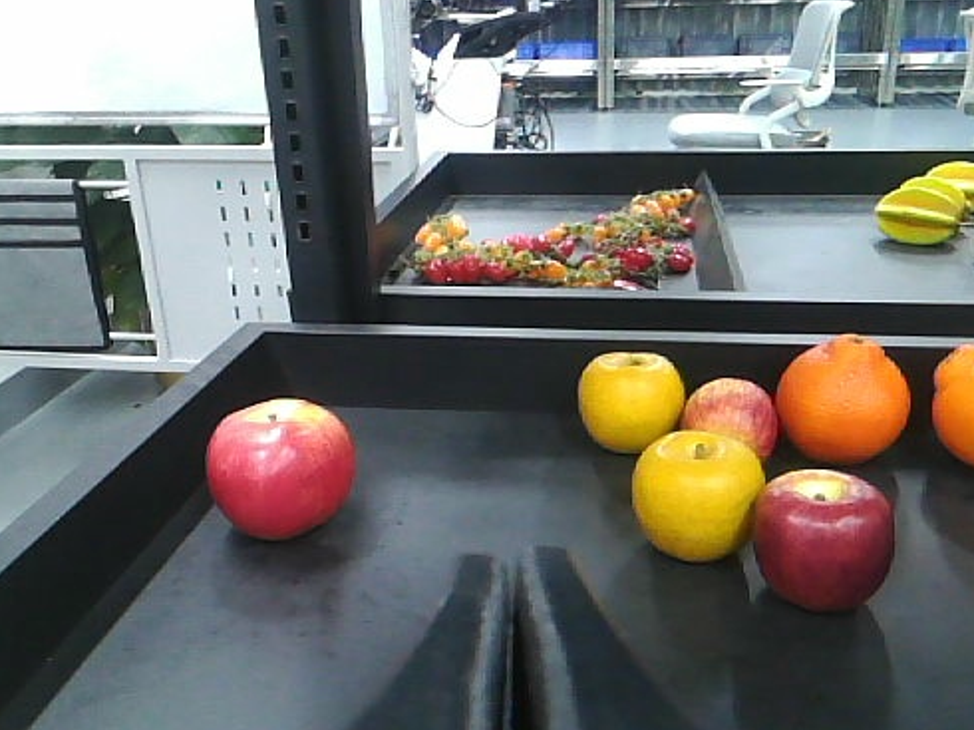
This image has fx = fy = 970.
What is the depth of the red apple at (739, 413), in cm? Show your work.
True span ~ 6.8 cm
Opposite edges: (691, 395), (778, 428)
Apparent span = sqrt((778 - 691)**2 + (428 - 395)**2) = 93 px
Depth = focal length * true span / apparent span = 970 * 6.8 / 93 = 70.9 cm
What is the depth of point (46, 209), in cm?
168.1
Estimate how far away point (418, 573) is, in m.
0.62
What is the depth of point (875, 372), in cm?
71.5
